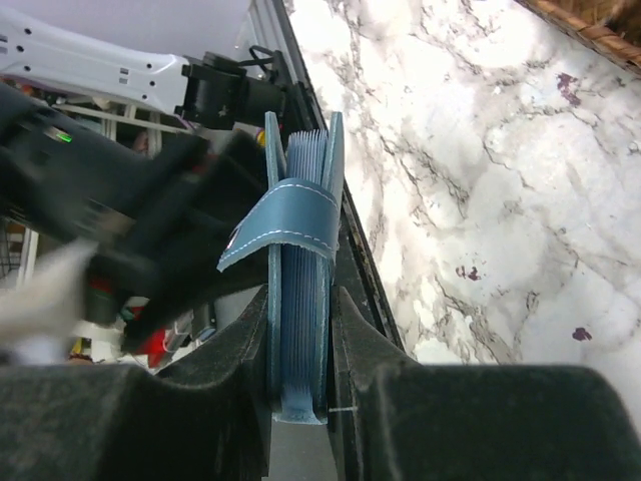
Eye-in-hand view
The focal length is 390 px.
Query: How far does the spot at pixel (x=174, y=305) lie from the point of view of this shot? Answer in millimeters. Roughly is fine.
Result: 197 mm
Query: Which one is more in the foreground, the spot at pixel (x=508, y=320) or the spot at pixel (x=331, y=101)?
Result: the spot at pixel (x=508, y=320)
Query: The spot at pixel (x=154, y=262) and the spot at pixel (x=568, y=210): which of them is farther from the lens?
Result: the spot at pixel (x=568, y=210)
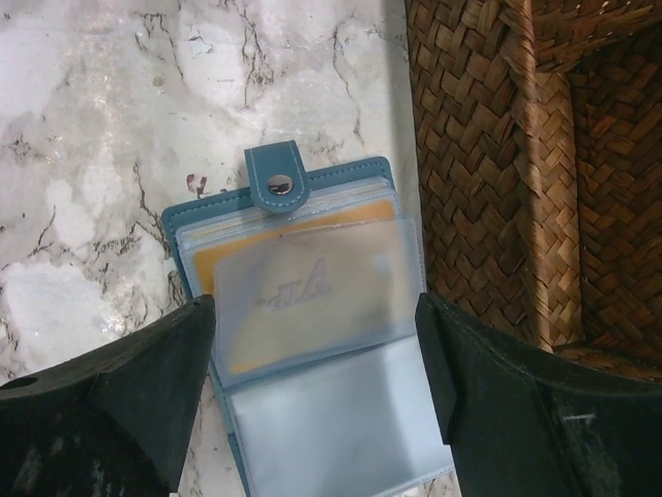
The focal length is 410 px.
Query: How far does the spot at pixel (x=470, y=228) lie from the point of view of this shot? Answer in millimeters. Roughly is fine.
Result: 160 mm
Query: Which one is more in the foreground, the spot at pixel (x=157, y=243) or the spot at pixel (x=26, y=397)?
Result: the spot at pixel (x=26, y=397)
Query: The spot at pixel (x=221, y=45) and the spot at pixel (x=444, y=411): which of them is farther from the lens?
Result: the spot at pixel (x=221, y=45)
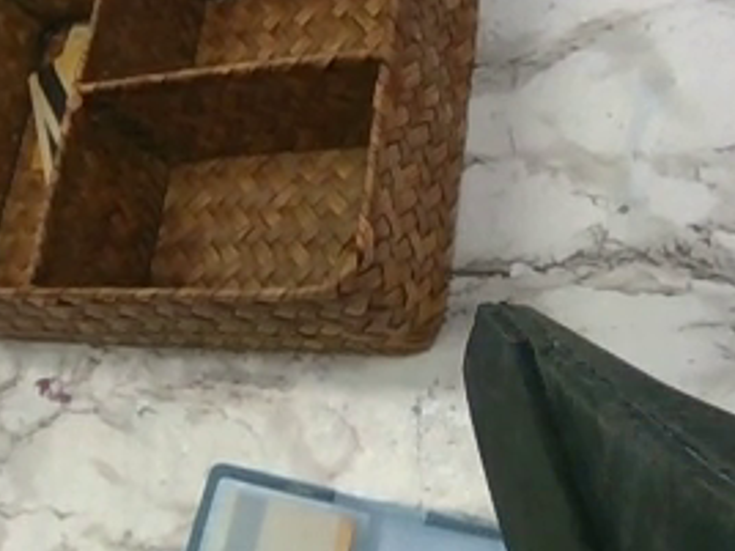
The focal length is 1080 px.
Query: How far does the spot at pixel (x=374, y=382) lie from the point of view of this shot? Answer in millimeters. Roughly is fine.
Result: 441 mm
Query: Which one is more in the foreground, the spot at pixel (x=607, y=135) or the spot at pixel (x=681, y=500)?
Result: the spot at pixel (x=681, y=500)
Query: The spot at pixel (x=20, y=168) and the spot at pixel (x=670, y=67): which of them is farther from the lens?
Result: the spot at pixel (x=20, y=168)
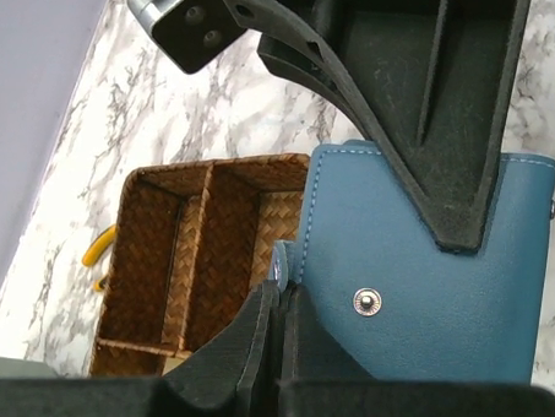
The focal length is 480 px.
Query: How far does the spot at pixel (x=441, y=301) lie from the point of view of this shot? Answer in millimeters. Roughly is fine.
Result: 139 mm
Query: Which one is more in the foreground, the spot at pixel (x=522, y=347) or the spot at pixel (x=282, y=163)?
Result: the spot at pixel (x=522, y=347)
